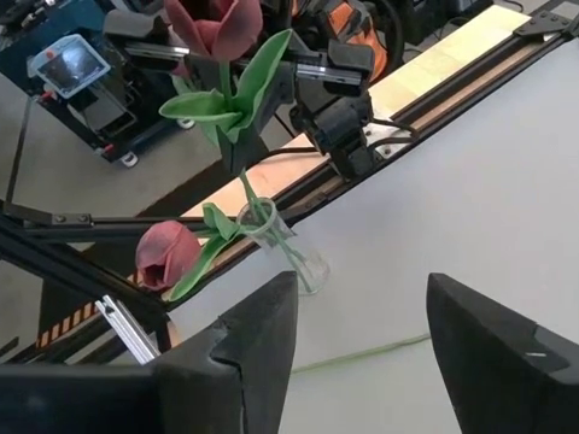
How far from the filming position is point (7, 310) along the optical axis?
7.624 ft

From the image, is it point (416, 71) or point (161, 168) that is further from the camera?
point (161, 168)

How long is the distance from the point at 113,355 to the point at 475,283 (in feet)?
1.651

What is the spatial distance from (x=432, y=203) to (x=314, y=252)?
6.53 inches

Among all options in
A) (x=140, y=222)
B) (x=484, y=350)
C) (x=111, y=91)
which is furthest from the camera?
(x=111, y=91)

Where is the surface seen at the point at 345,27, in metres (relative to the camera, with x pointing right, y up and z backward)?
(0.237, 0.793, -1.613)

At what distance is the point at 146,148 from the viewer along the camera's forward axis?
264.3 cm

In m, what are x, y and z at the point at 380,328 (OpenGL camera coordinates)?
(0.101, -0.124, -0.424)

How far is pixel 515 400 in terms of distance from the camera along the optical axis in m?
0.062

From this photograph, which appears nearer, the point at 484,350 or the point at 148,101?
the point at 484,350

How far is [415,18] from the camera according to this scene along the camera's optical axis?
77.98 inches

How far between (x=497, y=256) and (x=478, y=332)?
386mm

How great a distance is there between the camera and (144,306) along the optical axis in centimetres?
54.7

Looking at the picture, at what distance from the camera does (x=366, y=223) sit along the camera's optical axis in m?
0.508

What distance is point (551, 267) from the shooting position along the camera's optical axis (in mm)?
376

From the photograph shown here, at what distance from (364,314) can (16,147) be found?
395.8cm

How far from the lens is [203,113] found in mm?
203

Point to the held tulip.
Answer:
(221,27)
